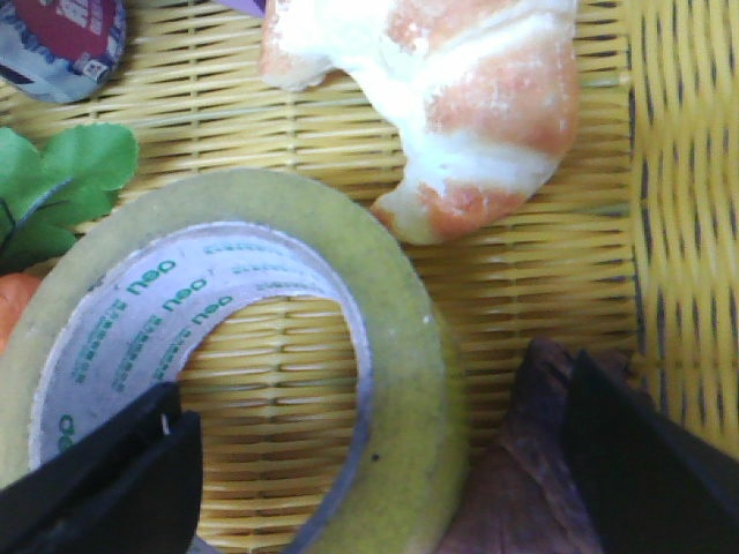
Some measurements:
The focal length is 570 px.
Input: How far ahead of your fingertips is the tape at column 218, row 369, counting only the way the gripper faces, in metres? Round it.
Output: around 0.06 m
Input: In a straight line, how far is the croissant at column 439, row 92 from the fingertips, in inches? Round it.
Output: around 3 in
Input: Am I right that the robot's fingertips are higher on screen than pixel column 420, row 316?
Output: no
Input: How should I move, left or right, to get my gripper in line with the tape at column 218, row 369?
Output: left
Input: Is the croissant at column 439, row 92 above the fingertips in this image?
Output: yes
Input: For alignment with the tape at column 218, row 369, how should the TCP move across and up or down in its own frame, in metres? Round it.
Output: 0.05 m left, 0.03 m down
